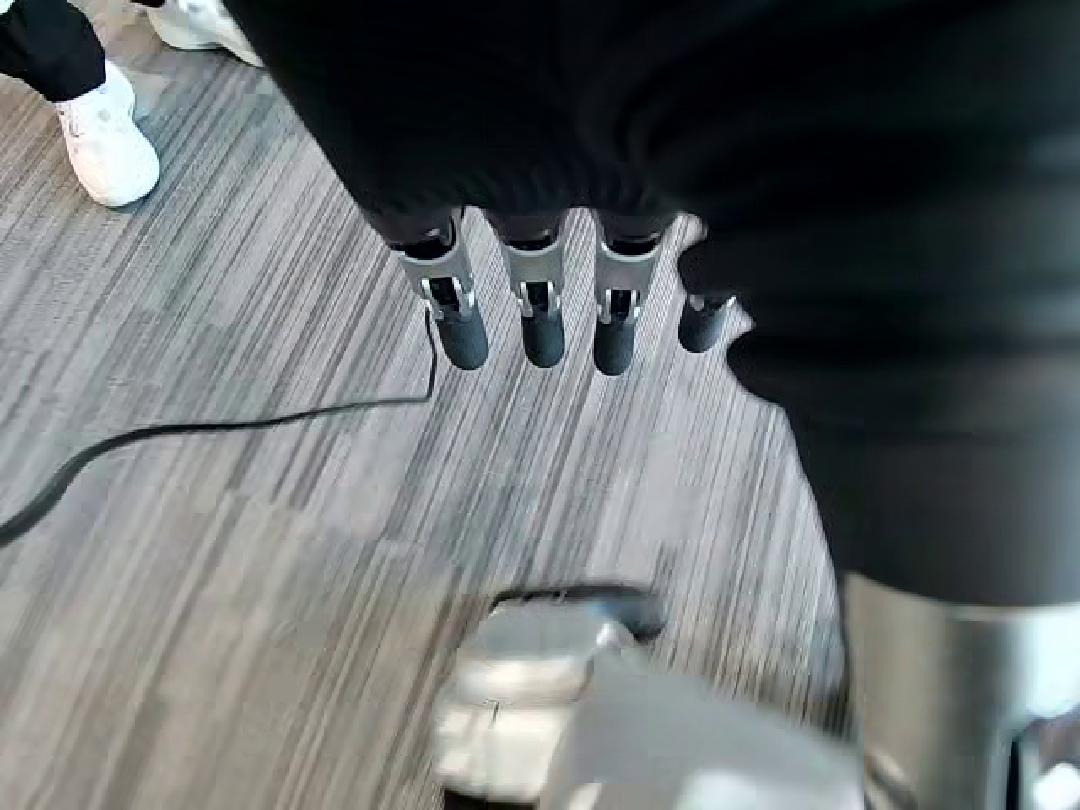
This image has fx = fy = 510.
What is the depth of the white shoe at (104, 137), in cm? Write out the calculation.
Actual span ≈ 9.6 cm
Edges: (68, 151), (136, 125)
Span in pixels = √((136 - 68)² + (151 - 125)²) = 73 px
Distance = focal length · actual span / span in pixels = 510 · 9.6 / 73 = 67.1 cm
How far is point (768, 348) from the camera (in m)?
0.07
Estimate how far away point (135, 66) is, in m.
0.80
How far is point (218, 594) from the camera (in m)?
0.61
